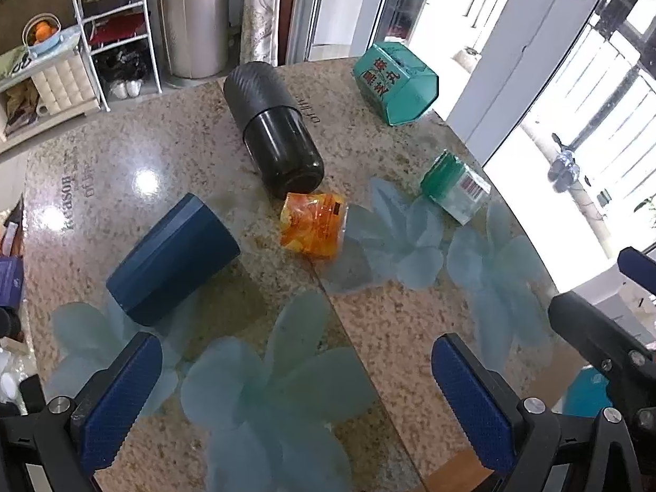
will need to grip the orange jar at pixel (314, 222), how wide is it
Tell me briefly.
5.8 centimetres
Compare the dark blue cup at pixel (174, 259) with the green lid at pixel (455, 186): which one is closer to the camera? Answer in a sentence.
That would be the dark blue cup.
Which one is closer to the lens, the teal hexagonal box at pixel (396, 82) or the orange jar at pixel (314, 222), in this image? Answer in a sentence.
The closer one is the orange jar.
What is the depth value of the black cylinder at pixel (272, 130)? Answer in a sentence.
That's 32.5 centimetres.
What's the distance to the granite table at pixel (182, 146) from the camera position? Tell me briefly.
About 38.5 centimetres from the camera.
